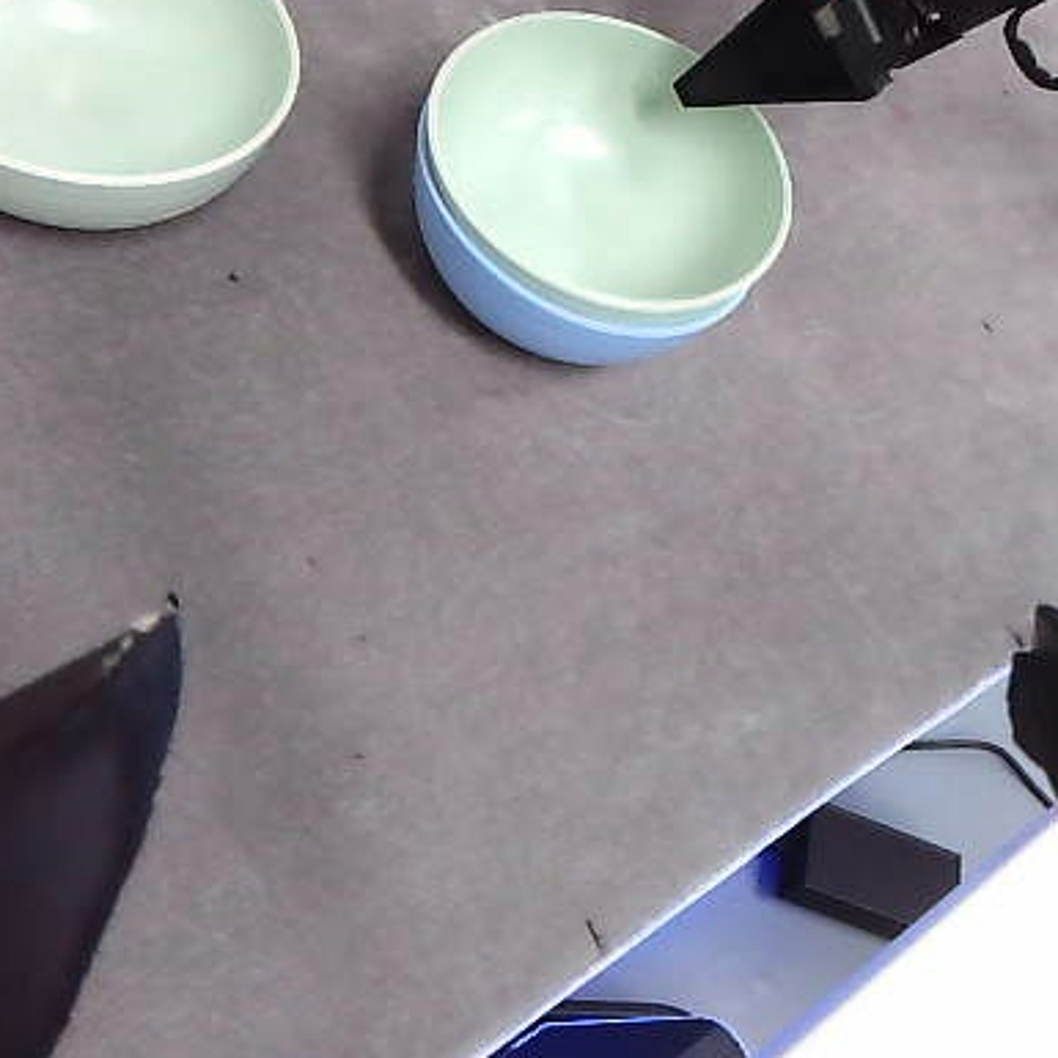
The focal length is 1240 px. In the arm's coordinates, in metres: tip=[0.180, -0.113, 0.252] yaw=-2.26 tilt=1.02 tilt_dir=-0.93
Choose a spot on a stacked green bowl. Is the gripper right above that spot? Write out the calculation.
Stacked green bowl: pixel (603, 169)
Where the gripper would land: (249, 1037)
Error right in the image: about 0.089 m
Error up in the image: about 0.327 m
Image right, in the arm's axes = (cos(yaw), sin(yaw)) = (cos(-2.26), sin(-2.26)) = (-0.636, -0.772)
Image up, in the arm's axes = (-sin(yaw), cos(yaw)) = (0.772, -0.636)
Move = error right * image right + error up * image up = 0.089 * (-0.636, -0.772) + 0.327 * (0.772, -0.636) = (0.196, -0.277) m
Target = tip + move = (0.180, -0.113) + (0.196, -0.277) = (0.376, -0.390) m
Length of the move = sqrt(0.196^2 + (-0.277)^2) = 0.339 m
Lined up (within 0.02 m)? 0.339 >= 0.02, so no
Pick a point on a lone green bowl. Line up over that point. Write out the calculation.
Lone green bowl: pixel (64, 31)
Where the gripper would land: (249, 1037)
Error right in the image: about -0.121 m
Error up in the image: about 0.321 m
Image right, in the arm's axes = (cos(yaw), sin(yaw)) = (cos(-2.26), sin(-2.26)) = (-0.636, -0.772)
Image up, in the arm's axes = (-sin(yaw), cos(yaw)) = (0.772, -0.636)
Move = error right * image right + error up * image up = -0.121 * (-0.636, -0.772) + 0.321 * (0.772, -0.636) = (0.325, -0.111) m
Target = tip + move = (0.180, -0.113) + (0.325, -0.111) = (0.505, -0.224) m
Length of the move = sqrt(0.325^2 + (-0.111)^2) = 0.343 m
Lined up before moving (within 0.02 m)? 0.343 >= 0.02, so no
